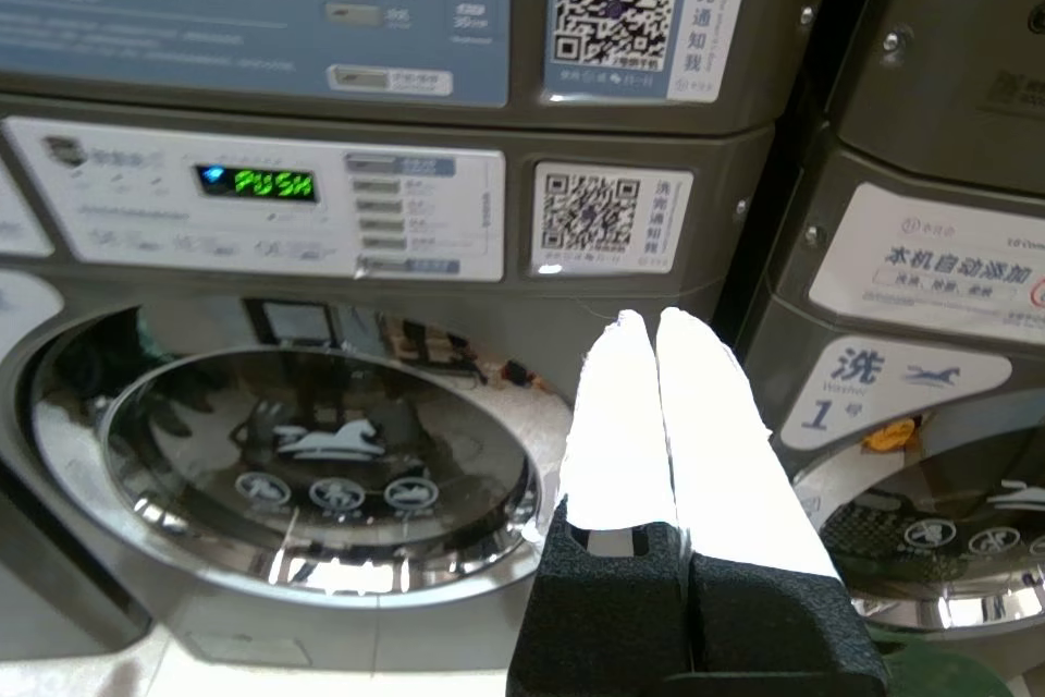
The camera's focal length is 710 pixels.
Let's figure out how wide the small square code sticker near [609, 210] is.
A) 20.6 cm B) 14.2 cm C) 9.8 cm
C)

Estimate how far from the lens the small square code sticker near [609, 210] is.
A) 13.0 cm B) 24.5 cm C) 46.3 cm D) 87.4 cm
C)

